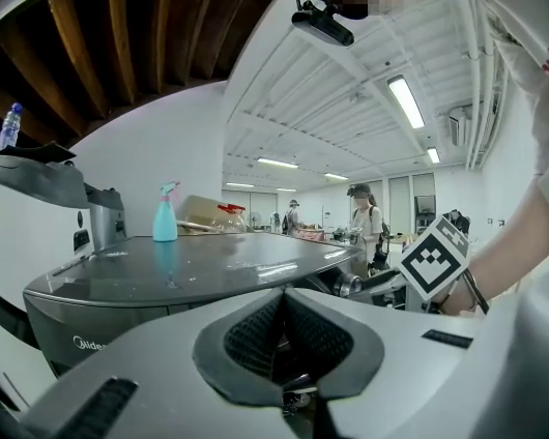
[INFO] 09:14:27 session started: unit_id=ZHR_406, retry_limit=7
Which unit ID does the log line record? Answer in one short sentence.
The unit ID recorded is ZHR_406.
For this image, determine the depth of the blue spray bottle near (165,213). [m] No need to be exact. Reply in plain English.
That's 0.5 meters.
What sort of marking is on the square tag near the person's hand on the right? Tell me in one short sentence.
It has a blocky black-and-white pattern like a fiducial marker.
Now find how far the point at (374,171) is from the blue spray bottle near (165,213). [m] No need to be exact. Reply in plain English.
roughly 4.9 meters
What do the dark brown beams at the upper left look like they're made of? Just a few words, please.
They look like wood.
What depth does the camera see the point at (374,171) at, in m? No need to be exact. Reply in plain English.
Around 3.9 meters.
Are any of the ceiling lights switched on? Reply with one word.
Yes
